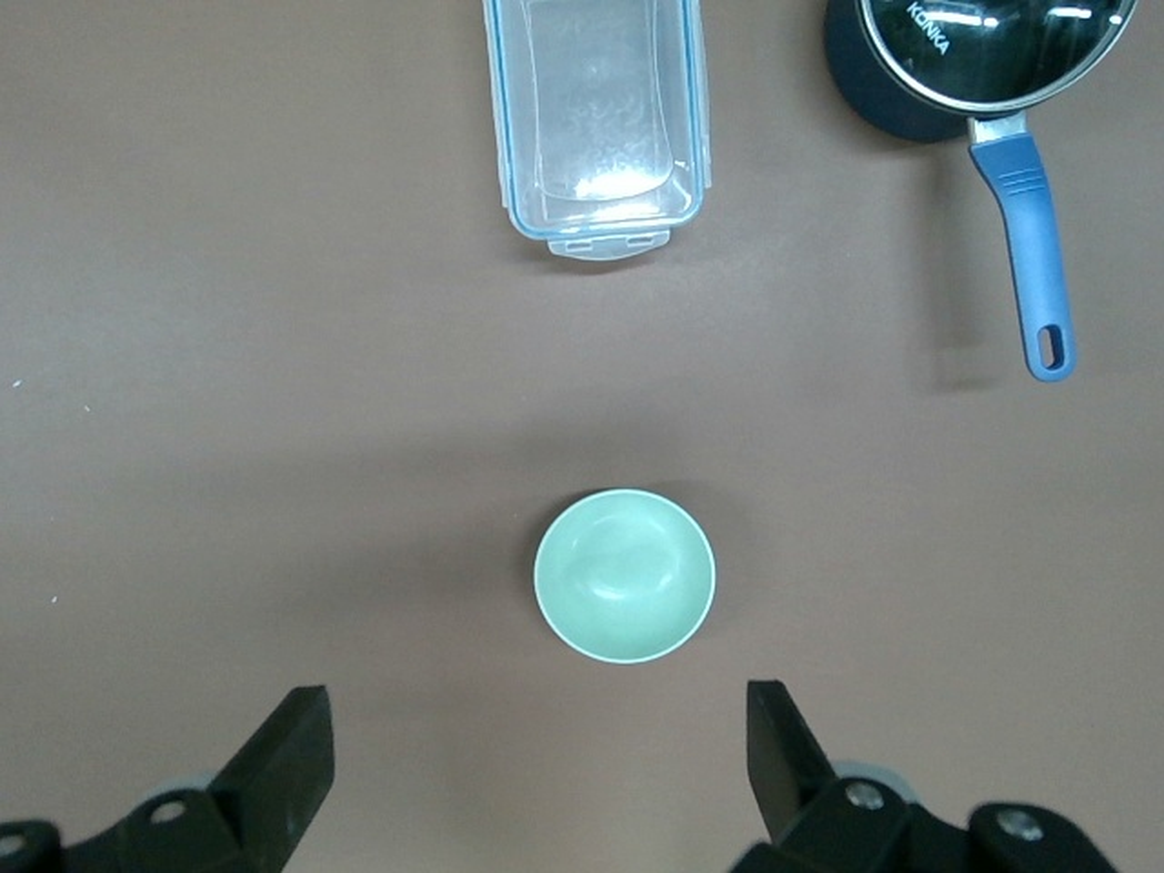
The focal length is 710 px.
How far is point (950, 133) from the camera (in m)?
0.489
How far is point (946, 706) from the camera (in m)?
0.580
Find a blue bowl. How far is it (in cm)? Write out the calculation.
Pixel: (624, 568)
Edges: (535, 576), (713, 576)
Size in the image = 713 − 535 = 178 px
True size ≈ 13.6 cm
Depth = focal length × true size / size in the image = 710 × 13.6 / 178 = 54.2 cm
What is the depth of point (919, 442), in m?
0.551
